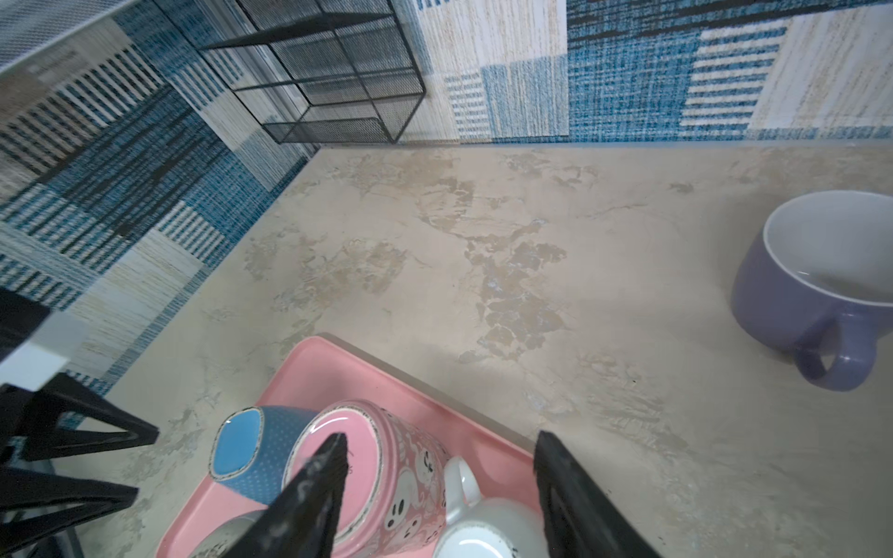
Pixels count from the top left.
Interpolating halfway from the white mug at <494, 528> toward the purple mug at <795, 322>, is the new point to the left or right of where you started?

Right

If x increases rightward in the image, is the image x of the pink ghost mug at <392, 518> minus the image x of the purple mug at <795, 322> negative or positive?

Negative

Would an on-camera flash light the white mug at <494, 528> more strongly than the blue mug at <258, 435>?

Yes

If the screen darkens row by row starting at the bottom, which of the purple mug at <795, 322> or the white mug at <494, 528> goes dark first?

The white mug

If every pixel's x is replaced by image width minus x, does the white mug at <494, 528> then sit to the left or right of the blue mug at <258, 435>?

Left

If you numbered the blue mug at <258, 435> and the pink ghost mug at <392, 518> from left to right, which would get number 1: the pink ghost mug at <392, 518> or the blue mug at <258, 435>?

The blue mug

